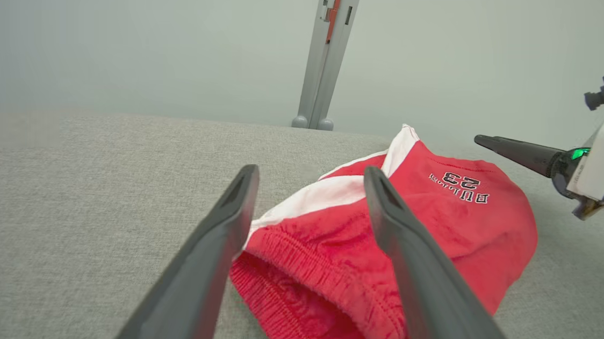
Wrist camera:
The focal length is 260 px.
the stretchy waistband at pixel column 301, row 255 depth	15.0 cm
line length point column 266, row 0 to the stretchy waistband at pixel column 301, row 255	51.5 cm
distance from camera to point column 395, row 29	55.6 cm
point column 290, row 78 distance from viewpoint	60.1 cm
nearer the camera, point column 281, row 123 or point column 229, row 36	point column 229, row 36
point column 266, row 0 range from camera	49.3 cm
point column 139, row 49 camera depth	52.1 cm
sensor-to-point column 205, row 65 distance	55.7 cm
